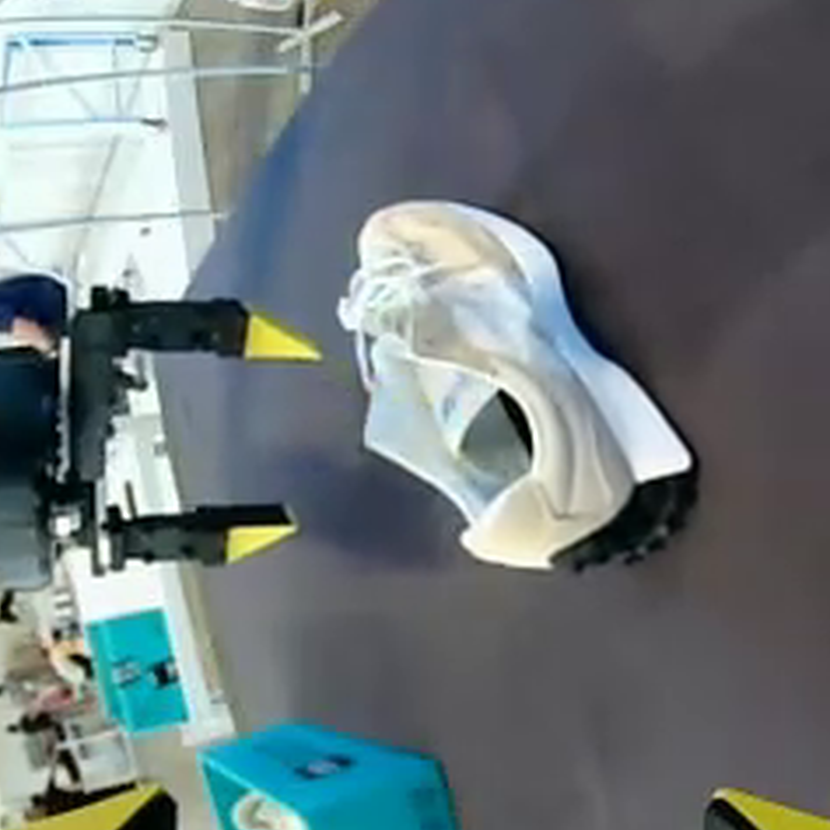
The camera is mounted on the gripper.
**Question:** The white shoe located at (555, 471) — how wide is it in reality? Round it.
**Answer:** 13 cm.

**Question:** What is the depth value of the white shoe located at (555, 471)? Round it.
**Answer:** 35 cm.

